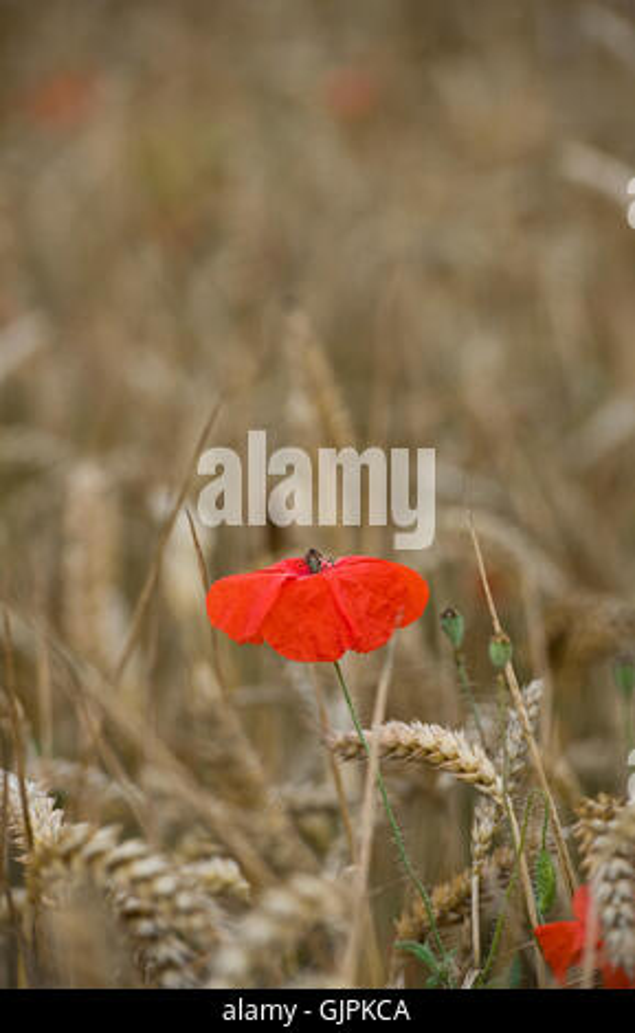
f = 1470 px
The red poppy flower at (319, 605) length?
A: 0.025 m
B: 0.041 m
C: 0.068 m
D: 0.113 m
C

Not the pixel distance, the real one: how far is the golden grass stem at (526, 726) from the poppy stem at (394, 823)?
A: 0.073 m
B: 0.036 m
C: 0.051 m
C

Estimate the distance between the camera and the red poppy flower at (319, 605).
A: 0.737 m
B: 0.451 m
B

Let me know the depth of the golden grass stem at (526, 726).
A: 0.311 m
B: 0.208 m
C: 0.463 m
C

